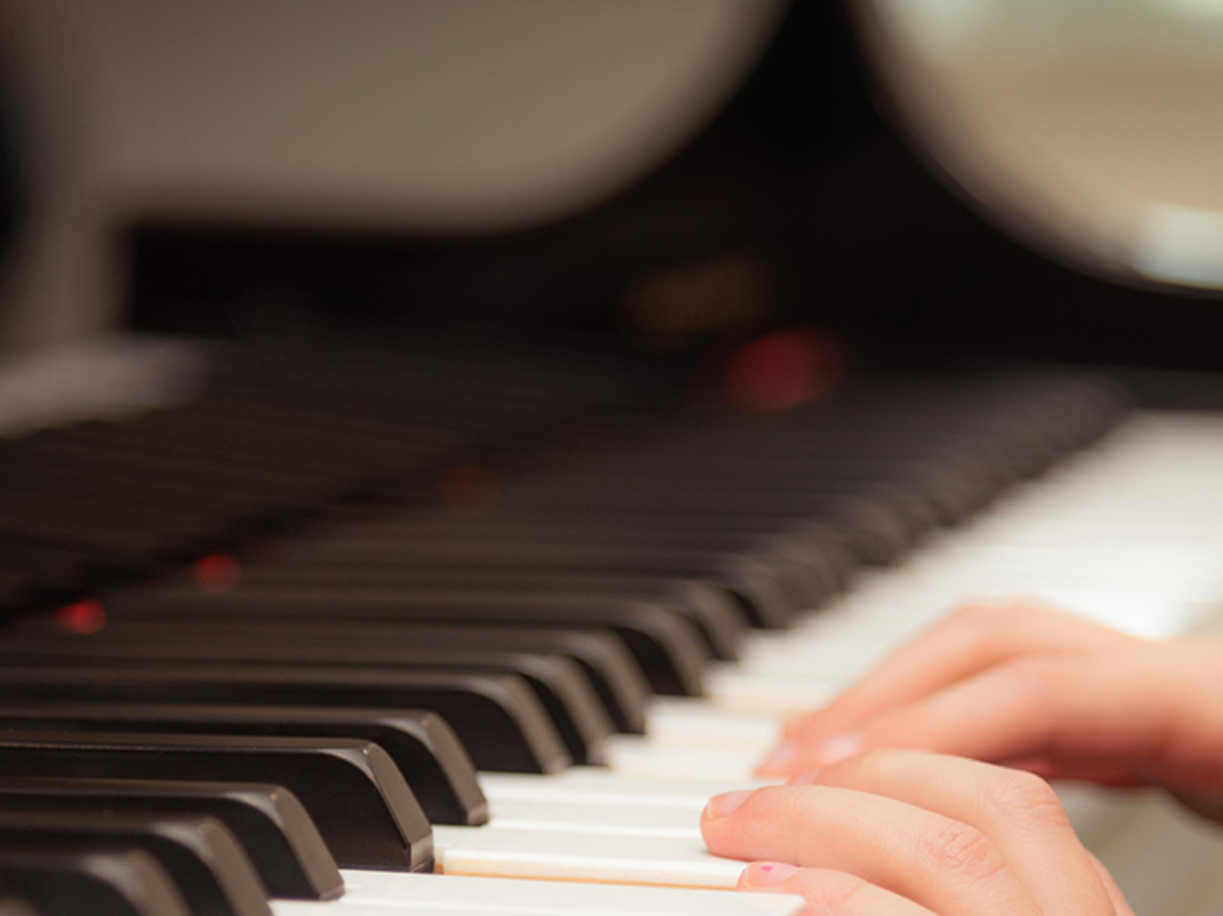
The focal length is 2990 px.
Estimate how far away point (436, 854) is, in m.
0.42
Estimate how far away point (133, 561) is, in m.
0.56
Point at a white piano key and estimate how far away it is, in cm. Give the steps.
Pixel: (583, 858)
Edge pixels: (436, 848), (741, 864)
Size in pixels = √((741 − 436)² + (864 − 848)²) = 305 px
Real size ≈ 4.3 cm
Distance = focal length × real size / size in pixels = 2990 × 4.3 / 305 = 42.2 cm
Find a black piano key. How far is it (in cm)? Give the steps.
Pixel: (469, 610)
Edge pixels: (134, 598), (701, 640)
Size in pixels = √((701 − 134)² + (640 − 598)²) = 569 px
Real size ≈ 10.2 cm
Distance = focal length × real size / size in pixels = 2990 × 10.2 / 569 = 53.6 cm
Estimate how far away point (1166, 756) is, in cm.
50.6
